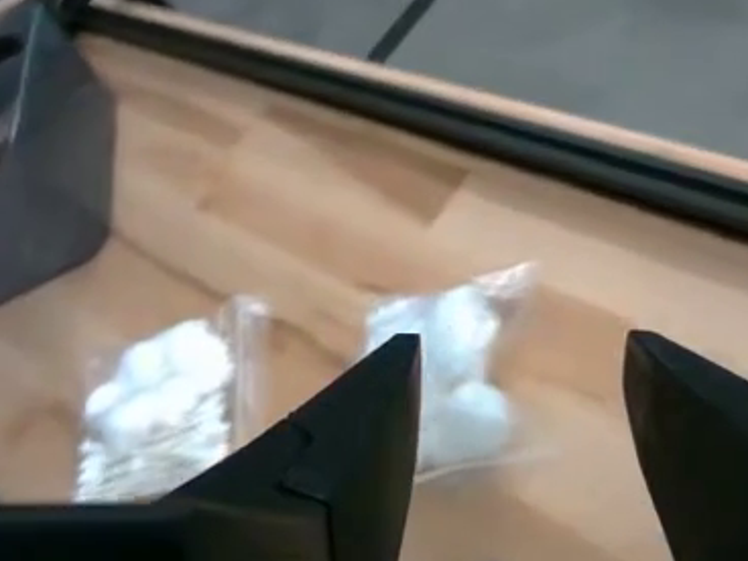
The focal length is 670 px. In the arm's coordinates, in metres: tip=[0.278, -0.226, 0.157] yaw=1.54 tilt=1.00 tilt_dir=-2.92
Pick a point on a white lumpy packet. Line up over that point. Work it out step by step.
White lumpy packet: at (460, 318)
Going straight down, the gripper lands at: (665, 549)
Error right in the image: about -0.064 m
Error up in the image: about 0.086 m
Image right, in the arm's axes = (cos(yaw), sin(yaw)) = (cos(1.54), sin(1.54)) = (0.031, 1.000)
Image up, in the arm's axes = (-sin(yaw), cos(yaw)) = (-1.000, 0.031)
Move = error right * image right + error up * image up = -0.064 * (0.031, 1.000) + 0.086 * (-1.000, 0.031) = (-0.088, -0.061) m
New position = tip + move = (0.278, -0.226) + (-0.088, -0.061) = (0.190, -0.287) m
Length of the move = sqrt((-0.088)^2 + (-0.061)^2) = 0.107 m
Lined up already (within 0.02 m)? 0.107 >= 0.02, so no
